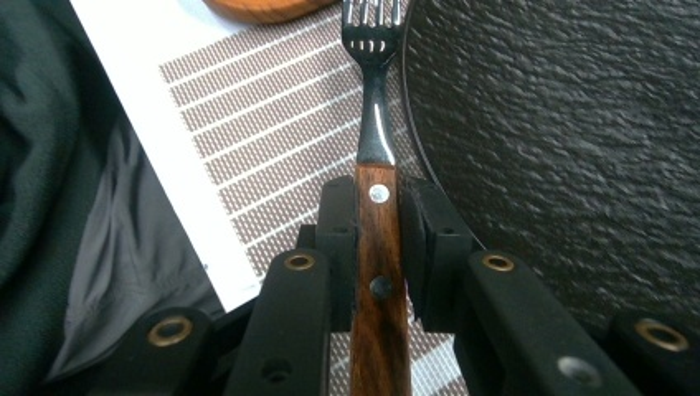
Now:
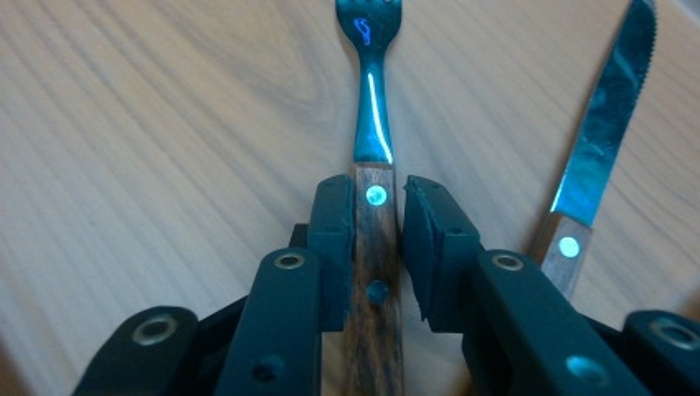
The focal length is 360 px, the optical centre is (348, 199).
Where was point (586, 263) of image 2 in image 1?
out of view
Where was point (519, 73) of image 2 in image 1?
out of view
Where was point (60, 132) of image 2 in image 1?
out of view
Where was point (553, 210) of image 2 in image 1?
out of view
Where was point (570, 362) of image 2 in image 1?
on the gripper
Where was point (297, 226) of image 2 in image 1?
on the gripper
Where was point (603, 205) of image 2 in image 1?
out of view
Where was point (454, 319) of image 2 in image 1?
on the gripper
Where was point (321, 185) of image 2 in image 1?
on the gripper
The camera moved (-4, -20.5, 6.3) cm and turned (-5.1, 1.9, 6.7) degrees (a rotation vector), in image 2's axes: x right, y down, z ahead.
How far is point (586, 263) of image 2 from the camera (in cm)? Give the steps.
Same point in image 1: out of view, so can't triangulate
Depth by eye: about 11.2 cm
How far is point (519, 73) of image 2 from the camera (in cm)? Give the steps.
Same point in image 1: out of view, so can't triangulate
Depth by eye: about 12.6 cm
